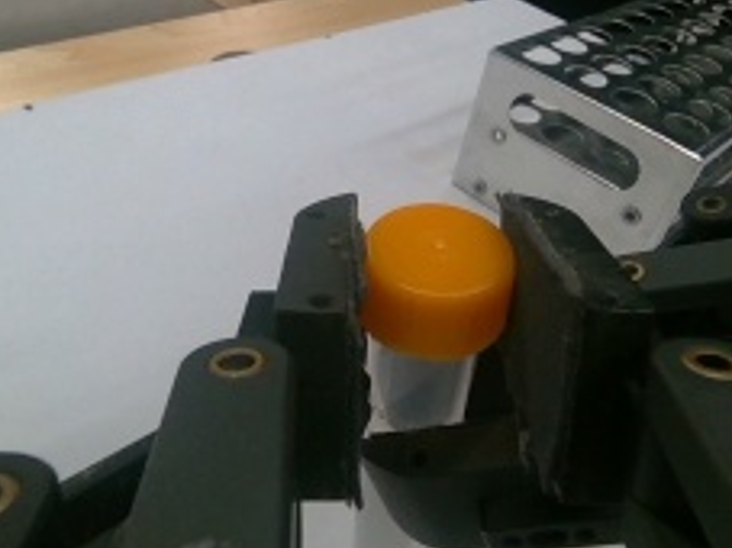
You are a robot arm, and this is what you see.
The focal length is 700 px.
If I'm looking through this camera, how far away is the tube at (407, 391) in cm? Roughly is fine. Digits only.
=> 10
If I'm looking through this camera, how far away is the spot at pixel (278, 427) in cm? Roughly is fine. Digits only.
=> 6
If I'm looking through this camera, how far away is the spot at pixel (517, 349) in cm? Roughly is fine. Digits only.
=> 9
